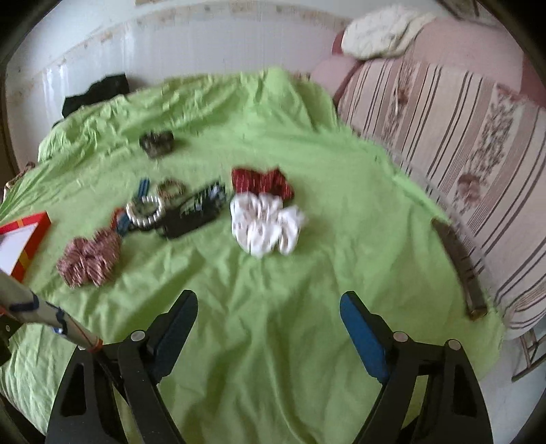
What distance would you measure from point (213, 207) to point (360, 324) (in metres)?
0.237

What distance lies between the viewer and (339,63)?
554mm

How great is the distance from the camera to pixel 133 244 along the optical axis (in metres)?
0.243

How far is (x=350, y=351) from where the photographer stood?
0.149m

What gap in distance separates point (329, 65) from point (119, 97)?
79.4cm

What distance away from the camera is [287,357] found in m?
0.149

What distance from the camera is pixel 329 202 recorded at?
31.6 cm

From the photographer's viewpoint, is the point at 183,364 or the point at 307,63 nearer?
the point at 183,364

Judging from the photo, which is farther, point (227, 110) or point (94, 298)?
point (227, 110)

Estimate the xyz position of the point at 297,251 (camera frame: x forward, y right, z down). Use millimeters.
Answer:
(244, 33, 19)

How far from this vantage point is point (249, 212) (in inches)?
9.87

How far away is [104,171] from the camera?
1.282 feet

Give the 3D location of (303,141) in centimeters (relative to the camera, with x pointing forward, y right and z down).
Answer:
(45.7, 8.2, -22.3)

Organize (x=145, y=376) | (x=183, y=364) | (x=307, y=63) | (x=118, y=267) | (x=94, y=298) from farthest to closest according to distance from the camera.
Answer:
1. (x=307, y=63)
2. (x=118, y=267)
3. (x=94, y=298)
4. (x=183, y=364)
5. (x=145, y=376)

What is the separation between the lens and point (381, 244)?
25.2cm

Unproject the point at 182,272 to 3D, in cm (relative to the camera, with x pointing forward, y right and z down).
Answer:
(20.9, -9.3, 4.0)

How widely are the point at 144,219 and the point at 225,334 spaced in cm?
21.5

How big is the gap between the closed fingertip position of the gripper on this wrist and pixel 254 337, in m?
0.059

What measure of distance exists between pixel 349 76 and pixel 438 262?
630mm

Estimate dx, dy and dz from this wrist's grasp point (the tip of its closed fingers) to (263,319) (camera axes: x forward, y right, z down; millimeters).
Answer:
(35, -6, 34)

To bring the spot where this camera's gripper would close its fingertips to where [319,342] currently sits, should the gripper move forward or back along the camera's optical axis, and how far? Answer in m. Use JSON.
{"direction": "forward", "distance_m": 0.030}

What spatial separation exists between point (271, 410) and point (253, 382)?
0.029 m

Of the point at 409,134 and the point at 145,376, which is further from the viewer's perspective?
the point at 409,134

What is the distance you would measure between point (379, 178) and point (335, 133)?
0.762 ft

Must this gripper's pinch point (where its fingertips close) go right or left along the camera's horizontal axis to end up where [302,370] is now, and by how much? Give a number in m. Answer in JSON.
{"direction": "right", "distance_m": 0.026}

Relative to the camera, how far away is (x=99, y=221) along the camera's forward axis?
0.264 meters

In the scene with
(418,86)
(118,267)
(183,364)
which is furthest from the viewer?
(418,86)
